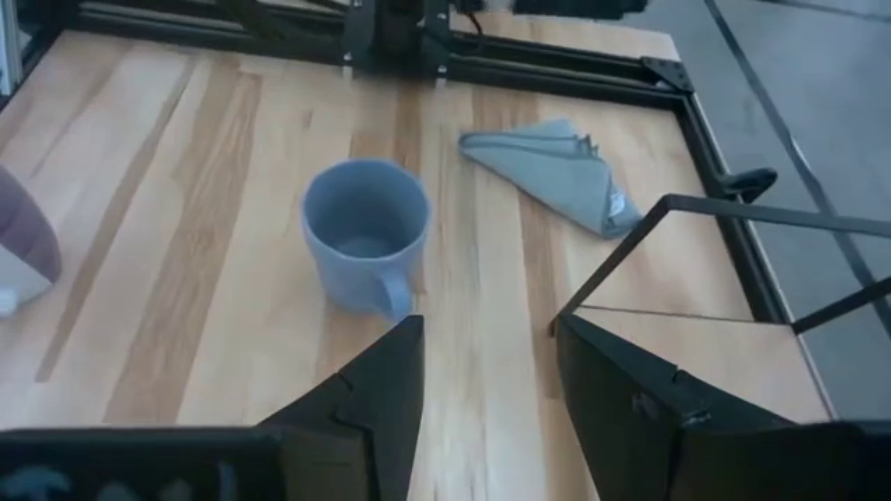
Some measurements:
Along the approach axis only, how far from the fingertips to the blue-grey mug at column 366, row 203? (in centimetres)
25.2
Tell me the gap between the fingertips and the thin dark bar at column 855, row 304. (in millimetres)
364
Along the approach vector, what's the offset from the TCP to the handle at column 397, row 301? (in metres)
0.182
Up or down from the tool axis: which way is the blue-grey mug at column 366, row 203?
down
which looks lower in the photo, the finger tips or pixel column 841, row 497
Pixel column 841, row 497.
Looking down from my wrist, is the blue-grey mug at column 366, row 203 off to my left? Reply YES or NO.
YES.
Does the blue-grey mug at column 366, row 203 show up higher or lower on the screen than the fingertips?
Higher.
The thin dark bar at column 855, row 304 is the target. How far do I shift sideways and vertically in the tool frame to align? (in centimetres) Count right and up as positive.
28.9, -9.6
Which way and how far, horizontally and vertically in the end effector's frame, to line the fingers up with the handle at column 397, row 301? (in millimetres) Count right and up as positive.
-46, -84
